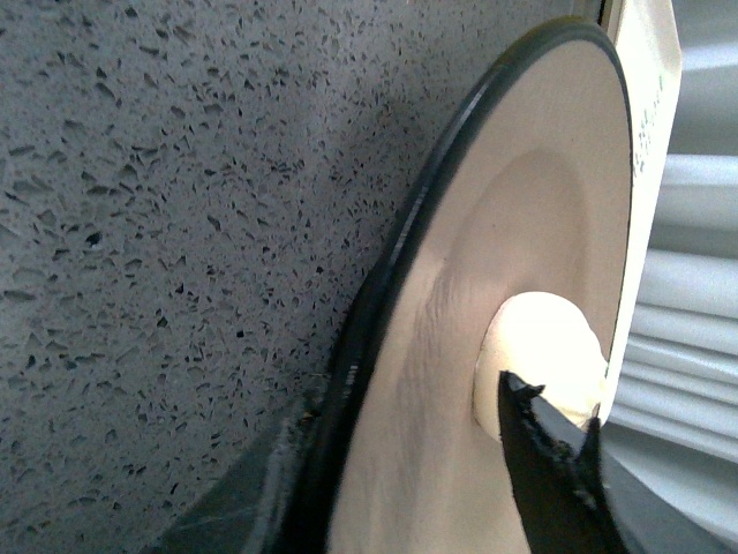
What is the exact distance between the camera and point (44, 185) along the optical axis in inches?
3.00

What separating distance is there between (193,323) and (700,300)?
0.562 meters

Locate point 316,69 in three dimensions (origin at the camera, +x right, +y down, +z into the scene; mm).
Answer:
(-14, -54, 117)

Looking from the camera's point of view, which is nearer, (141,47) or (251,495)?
(251,495)

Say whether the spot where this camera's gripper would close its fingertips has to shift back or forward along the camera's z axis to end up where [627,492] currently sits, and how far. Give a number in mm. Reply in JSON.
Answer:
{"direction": "back", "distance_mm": 35}

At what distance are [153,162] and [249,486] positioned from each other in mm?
63

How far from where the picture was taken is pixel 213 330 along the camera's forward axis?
0.107 m

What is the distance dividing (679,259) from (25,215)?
1.992ft

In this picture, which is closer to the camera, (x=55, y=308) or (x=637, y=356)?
(x=55, y=308)

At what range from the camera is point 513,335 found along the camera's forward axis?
0.502ft

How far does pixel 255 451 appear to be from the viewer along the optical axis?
0.072 meters

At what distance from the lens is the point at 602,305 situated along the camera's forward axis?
0.231 meters

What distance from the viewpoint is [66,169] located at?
0.256 feet

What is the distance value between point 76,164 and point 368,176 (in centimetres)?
8.0

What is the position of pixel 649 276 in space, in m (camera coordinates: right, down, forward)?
(0.326, -0.007, 0.529)

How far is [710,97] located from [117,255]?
625mm

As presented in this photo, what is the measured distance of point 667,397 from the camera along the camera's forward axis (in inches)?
20.51

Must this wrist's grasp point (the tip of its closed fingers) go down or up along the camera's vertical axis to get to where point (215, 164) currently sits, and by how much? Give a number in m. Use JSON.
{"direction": "up", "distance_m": 0.048}

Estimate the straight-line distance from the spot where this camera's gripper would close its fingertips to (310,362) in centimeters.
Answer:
4.3

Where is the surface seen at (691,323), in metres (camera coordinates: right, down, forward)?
(0.356, 0.045, 0.504)

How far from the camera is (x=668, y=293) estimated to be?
517mm

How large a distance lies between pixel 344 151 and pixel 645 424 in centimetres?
56.1

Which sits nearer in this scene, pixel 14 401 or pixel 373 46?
pixel 14 401

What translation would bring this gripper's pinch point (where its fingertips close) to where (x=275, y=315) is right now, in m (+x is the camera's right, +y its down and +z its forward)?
(-0.033, -0.014, 0.020)

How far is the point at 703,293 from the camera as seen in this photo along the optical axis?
494mm

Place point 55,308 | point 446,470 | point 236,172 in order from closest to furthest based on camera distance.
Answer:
1. point 55,308
2. point 236,172
3. point 446,470

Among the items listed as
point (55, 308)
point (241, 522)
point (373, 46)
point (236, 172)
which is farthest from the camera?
point (373, 46)
